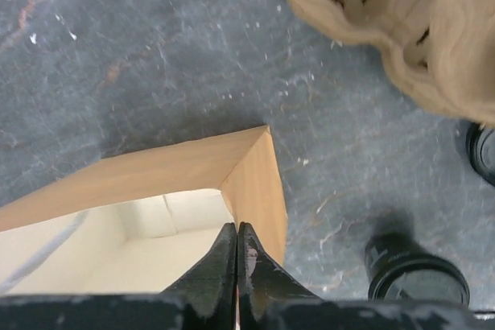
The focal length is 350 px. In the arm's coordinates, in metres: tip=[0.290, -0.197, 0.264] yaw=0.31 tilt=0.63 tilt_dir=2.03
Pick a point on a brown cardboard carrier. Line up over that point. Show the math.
Brown cardboard carrier: at (472, 61)
Spot straight below the gripper: (262, 147)
Offset right in the image ≈ 0.116 m
Offset up in the image ≈ 0.073 m
Image right, in the arm's axes = (cos(yaw), sin(yaw)) = (cos(0.31), sin(0.31)) = (0.952, 0.305)
Image up, in the arm's axes = (-sin(yaw), cos(yaw)) = (-0.305, 0.952)
Move = offset right × image right + offset up × image up = 0.116 × (0.952, 0.305) + 0.073 × (-0.305, 0.952) = (0.088, 0.105) m
New position = tip + move = (0.290, -0.197) + (0.088, 0.105) = (0.378, -0.092) m
Length of the move = √(0.088² + 0.105²) = 0.137 m
Lined up before moving (within 0.02 m)? 0.137 ≥ 0.02, so no
